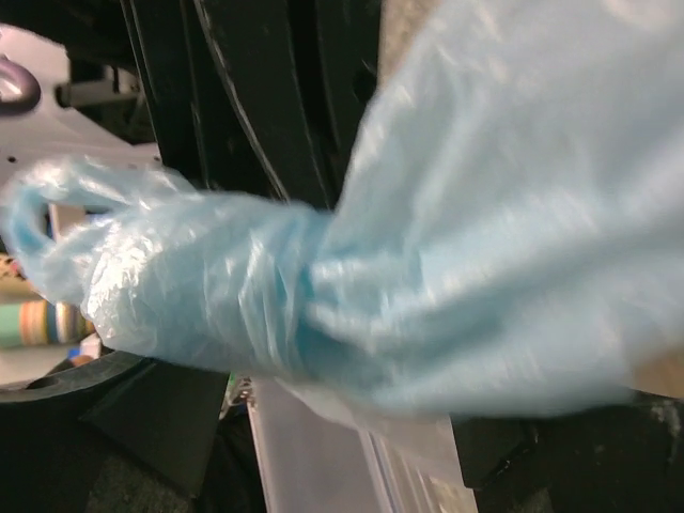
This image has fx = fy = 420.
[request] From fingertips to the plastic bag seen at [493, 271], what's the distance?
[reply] It's 8.9 cm.
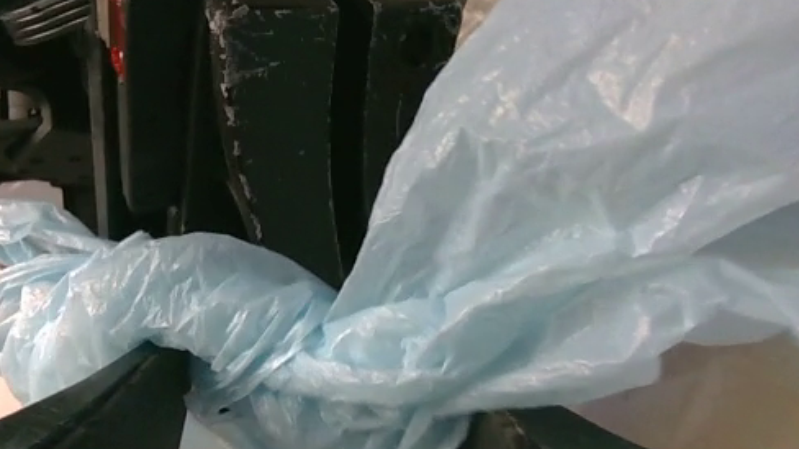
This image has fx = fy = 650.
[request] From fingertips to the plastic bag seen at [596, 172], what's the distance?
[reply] It's 7.9 cm.
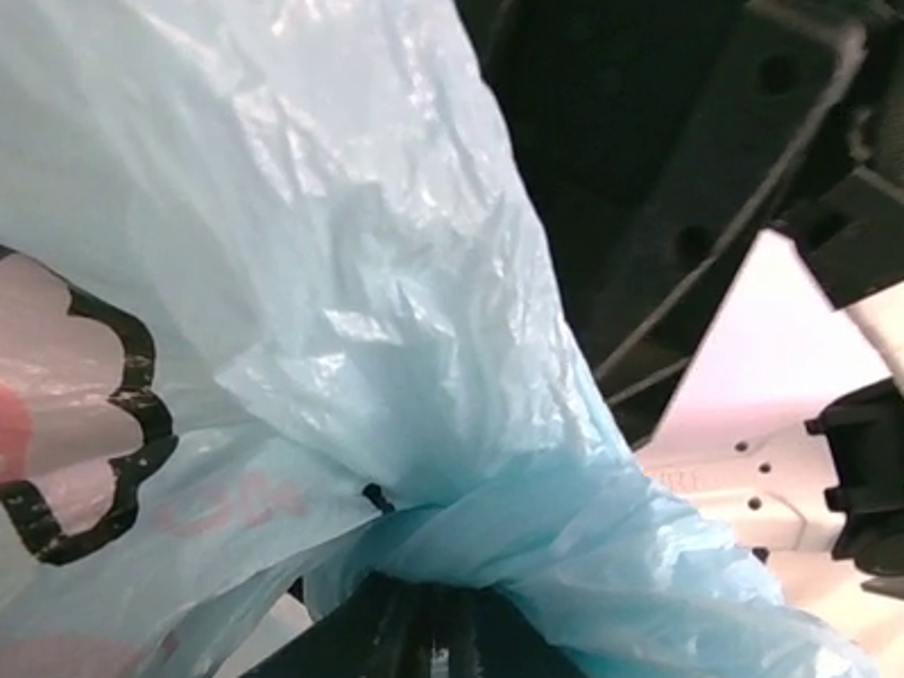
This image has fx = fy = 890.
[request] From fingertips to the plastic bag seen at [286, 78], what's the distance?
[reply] It's 7.7 cm.
